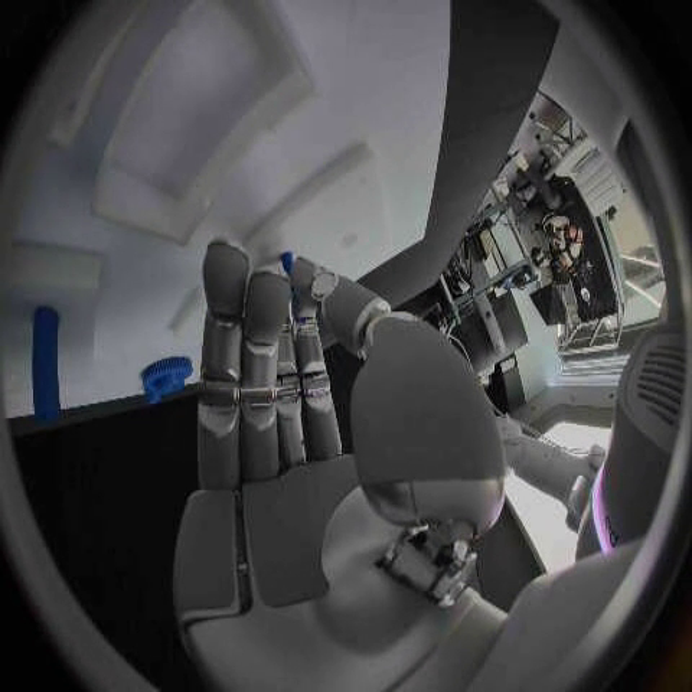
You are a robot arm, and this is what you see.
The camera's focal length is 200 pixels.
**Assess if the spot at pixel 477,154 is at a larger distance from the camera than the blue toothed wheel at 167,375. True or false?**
False.

